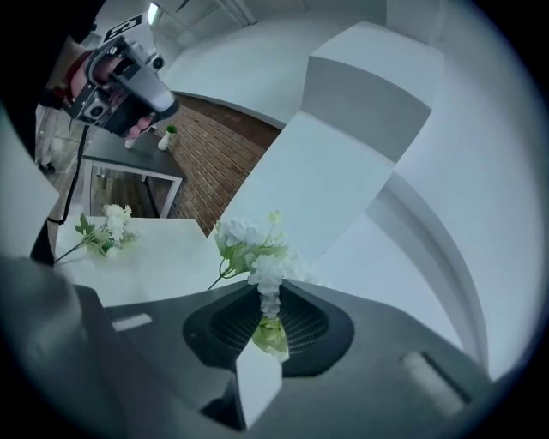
what is distance of the spot at (209, 143) to the camera
I need it in cm. approximately 87.5 cm
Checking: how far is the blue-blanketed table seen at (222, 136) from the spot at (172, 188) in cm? blue-blanketed table not visible
At which pixel can you see a white table, and how far away, in cm? (171, 249), 43.1 cm
the spot at (174, 189) vs the spot at (312, 117), which is further away the spot at (174, 189)
